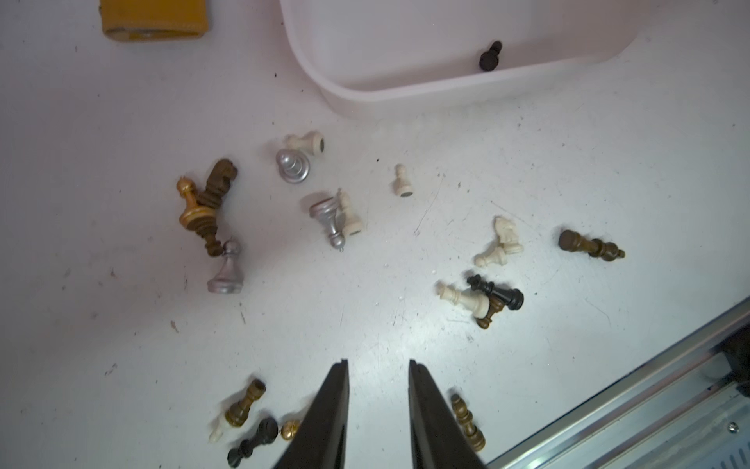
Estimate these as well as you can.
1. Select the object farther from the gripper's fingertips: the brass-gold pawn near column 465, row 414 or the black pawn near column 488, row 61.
the black pawn
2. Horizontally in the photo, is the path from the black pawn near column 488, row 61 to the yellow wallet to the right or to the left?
left
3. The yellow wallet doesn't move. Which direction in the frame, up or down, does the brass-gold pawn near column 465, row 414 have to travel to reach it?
up
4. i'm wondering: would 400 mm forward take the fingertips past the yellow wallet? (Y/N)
Y
